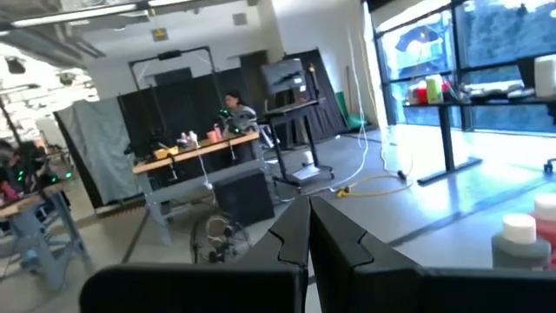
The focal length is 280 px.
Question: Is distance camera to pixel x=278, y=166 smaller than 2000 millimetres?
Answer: no

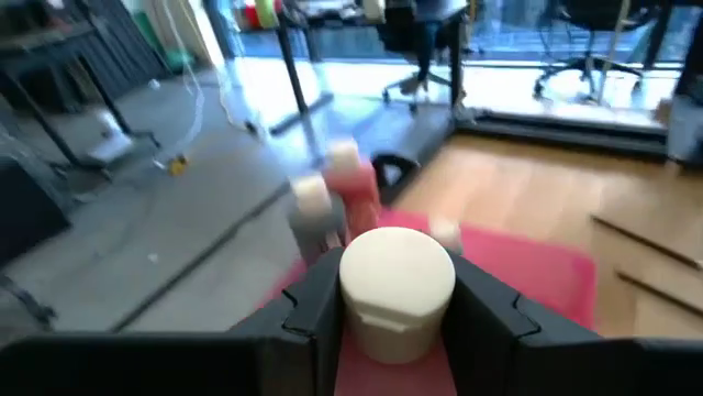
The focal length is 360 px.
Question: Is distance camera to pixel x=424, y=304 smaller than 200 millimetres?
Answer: yes

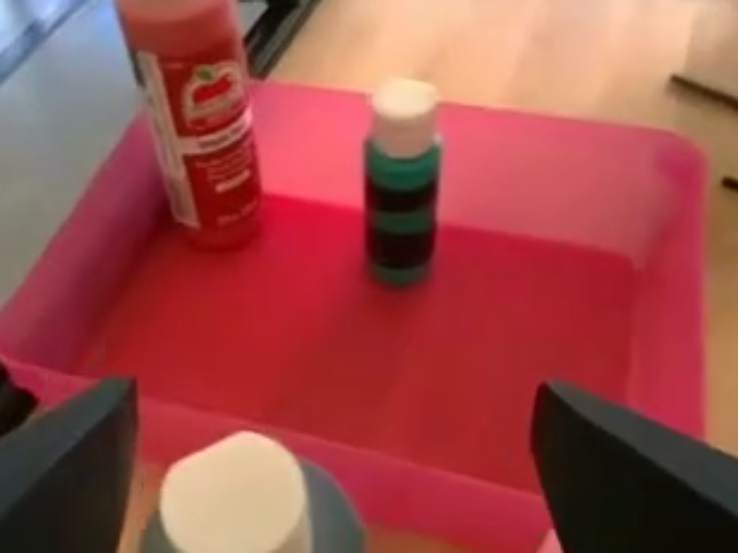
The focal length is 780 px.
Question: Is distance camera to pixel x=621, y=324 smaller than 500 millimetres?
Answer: yes

